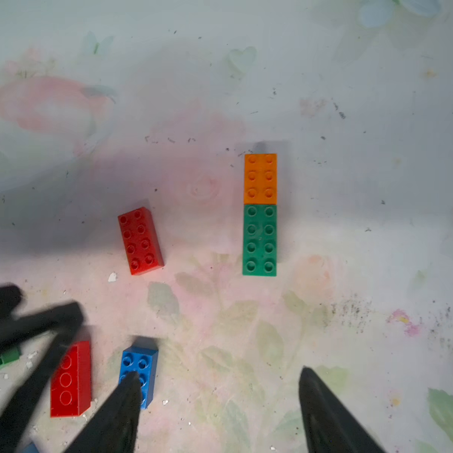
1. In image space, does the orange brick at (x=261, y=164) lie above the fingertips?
Yes.
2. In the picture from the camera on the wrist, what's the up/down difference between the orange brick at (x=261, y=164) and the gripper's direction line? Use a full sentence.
Seen from the wrist camera, the orange brick at (x=261, y=164) sits off the gripper axis vertically, at 3.3 centimetres up.
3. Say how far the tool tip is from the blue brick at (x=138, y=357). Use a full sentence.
The blue brick at (x=138, y=357) is located 19.5 centimetres from the end effector's fingertips.
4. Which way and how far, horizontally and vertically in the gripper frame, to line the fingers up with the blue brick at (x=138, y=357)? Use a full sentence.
It's 7.8 centimetres left and 13.4 centimetres down in the gripper's frame.
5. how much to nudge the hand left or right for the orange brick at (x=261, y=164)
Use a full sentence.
The lateral offset of the orange brick at (x=261, y=164) from the gripper fingertips is 4.6 centimetres right.
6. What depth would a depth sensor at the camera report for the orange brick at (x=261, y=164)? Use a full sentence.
The orange brick at (x=261, y=164) lies at roughly 25.5 centimetres from the camera.
